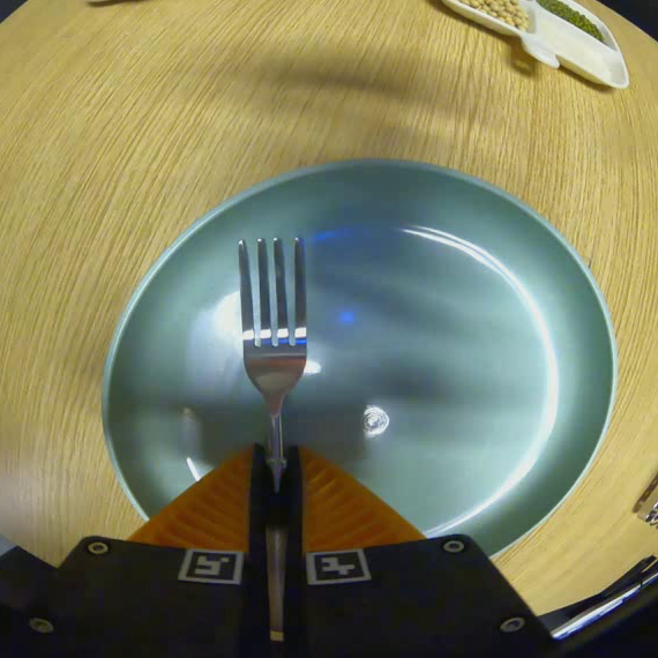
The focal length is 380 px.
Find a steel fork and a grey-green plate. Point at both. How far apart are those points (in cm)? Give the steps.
Steel fork: at (273, 339), depth ≈ 14.4 cm
Grey-green plate: at (451, 397), depth ≈ 14.5 cm
Gap across the image ≈ 8.2 cm
Depth gap = 14.5 - 14.4 = 0.1 cm
Total distance = √(gap across the image² + depth gap²) = √(8.2² + 0.1²) = 8.2 cm
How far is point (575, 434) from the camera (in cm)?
12.2
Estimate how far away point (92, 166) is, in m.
0.171
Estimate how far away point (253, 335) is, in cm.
14.5
